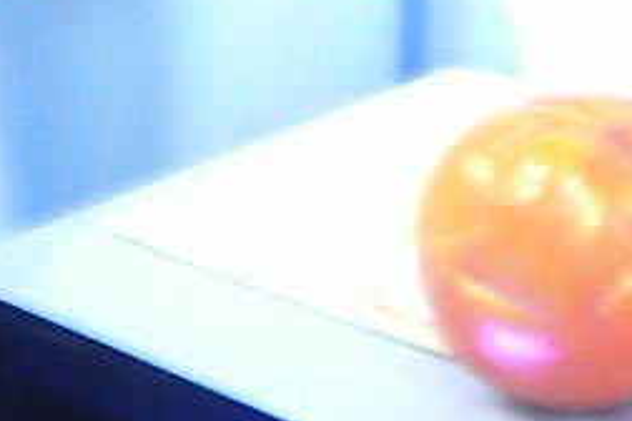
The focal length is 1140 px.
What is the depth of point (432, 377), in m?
0.289
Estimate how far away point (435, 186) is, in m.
0.275
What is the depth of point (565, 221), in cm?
25.0
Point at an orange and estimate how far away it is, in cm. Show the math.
Pixel: (578, 251)
Edges: (562, 94), (586, 408)
Size in the image = √((586 - 562)² + (408 - 94)²) = 315 px
Real size ≈ 7.4 cm
Depth = focal length · real size / size in the image = 1140 · 7.4 / 315 = 26.8 cm
